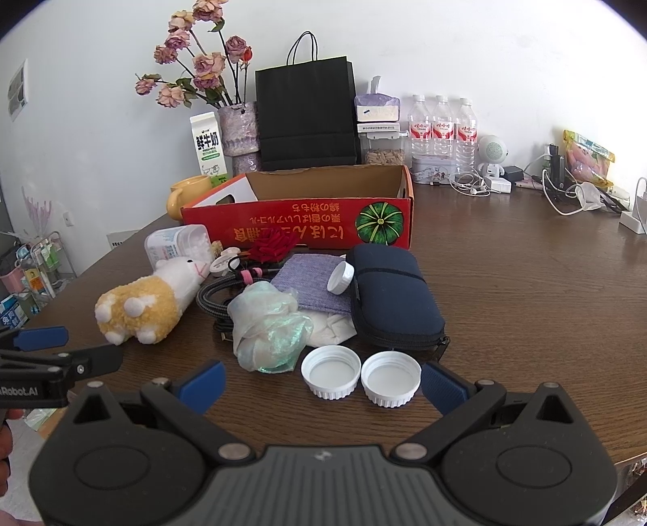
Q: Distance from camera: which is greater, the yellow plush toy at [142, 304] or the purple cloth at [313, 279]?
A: purple cloth
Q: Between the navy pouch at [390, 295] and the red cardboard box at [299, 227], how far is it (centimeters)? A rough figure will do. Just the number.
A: 19
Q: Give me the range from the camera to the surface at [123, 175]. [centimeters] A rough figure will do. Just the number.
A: 99
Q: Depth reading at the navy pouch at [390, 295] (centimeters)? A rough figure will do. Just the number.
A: 22
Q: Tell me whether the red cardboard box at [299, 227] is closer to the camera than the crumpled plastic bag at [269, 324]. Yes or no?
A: no
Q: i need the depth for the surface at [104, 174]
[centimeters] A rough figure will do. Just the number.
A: 100
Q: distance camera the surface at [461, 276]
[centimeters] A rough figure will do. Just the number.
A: 31
